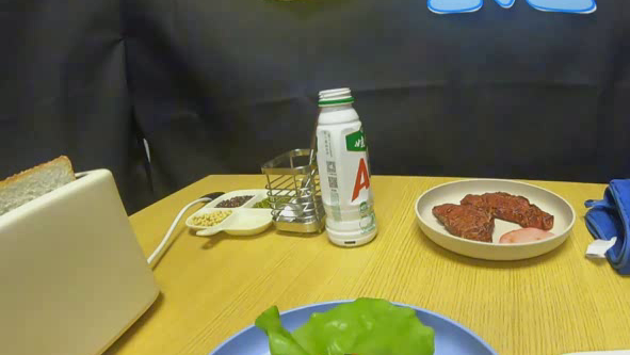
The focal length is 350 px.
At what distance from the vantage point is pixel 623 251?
0.803ft

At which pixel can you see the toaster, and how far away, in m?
[42,293], 0.195 m

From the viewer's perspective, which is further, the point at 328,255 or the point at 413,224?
the point at 413,224

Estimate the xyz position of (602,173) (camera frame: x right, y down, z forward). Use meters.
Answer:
(0.602, -0.036, 0.556)

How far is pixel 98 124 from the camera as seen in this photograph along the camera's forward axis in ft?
2.887

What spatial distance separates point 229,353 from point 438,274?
22.4 centimetres

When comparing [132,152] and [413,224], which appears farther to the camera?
[132,152]

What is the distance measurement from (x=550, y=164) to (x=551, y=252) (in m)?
0.381

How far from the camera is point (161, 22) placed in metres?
0.864

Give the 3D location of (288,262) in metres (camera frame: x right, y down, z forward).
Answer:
(-0.032, 0.112, 0.391)

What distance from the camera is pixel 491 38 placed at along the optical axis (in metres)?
0.588

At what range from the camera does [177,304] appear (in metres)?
0.329

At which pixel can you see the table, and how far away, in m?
[238,281], 0.362 m

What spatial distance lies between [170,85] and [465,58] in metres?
0.771

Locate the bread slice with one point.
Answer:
[22, 187]

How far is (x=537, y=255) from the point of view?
0.310 metres

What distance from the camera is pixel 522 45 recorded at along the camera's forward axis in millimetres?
564

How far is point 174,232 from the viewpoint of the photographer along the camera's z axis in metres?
0.516

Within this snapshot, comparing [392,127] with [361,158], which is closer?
[361,158]

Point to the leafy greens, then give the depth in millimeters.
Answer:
[367,334], 147 millimeters

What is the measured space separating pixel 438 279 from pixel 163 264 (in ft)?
1.116
